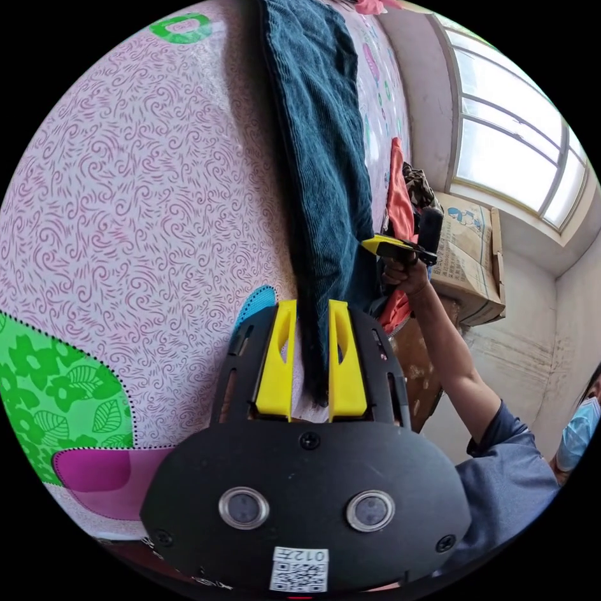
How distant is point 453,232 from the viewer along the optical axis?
1362 millimetres

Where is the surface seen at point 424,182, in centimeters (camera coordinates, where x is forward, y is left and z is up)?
(75.2, -70.9, 68.8)

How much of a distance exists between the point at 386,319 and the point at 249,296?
0.805 meters

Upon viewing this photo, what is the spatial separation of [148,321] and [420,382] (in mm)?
1795

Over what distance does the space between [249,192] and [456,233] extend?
2.124m

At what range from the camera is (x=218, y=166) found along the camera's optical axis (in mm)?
112

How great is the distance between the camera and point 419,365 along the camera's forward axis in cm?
131.7

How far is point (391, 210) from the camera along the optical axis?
0.660 m

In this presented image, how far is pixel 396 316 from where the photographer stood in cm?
88.9

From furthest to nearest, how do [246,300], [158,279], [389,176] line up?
[389,176]
[246,300]
[158,279]

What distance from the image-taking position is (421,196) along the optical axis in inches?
31.92

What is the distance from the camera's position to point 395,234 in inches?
25.75

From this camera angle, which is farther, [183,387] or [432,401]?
[432,401]

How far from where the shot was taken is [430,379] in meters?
1.234

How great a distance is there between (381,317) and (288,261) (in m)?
0.734

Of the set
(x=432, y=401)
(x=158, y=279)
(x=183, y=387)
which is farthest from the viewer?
(x=432, y=401)

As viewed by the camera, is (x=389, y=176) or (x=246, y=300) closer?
(x=246, y=300)

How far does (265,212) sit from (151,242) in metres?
0.114

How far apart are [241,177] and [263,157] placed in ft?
0.111

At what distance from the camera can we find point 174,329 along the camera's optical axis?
12.4 cm

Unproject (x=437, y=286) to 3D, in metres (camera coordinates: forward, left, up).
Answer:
(1.373, -1.273, 0.136)

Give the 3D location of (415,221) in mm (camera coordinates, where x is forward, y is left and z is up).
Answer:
(747, -578, 402)

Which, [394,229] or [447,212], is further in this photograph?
[447,212]
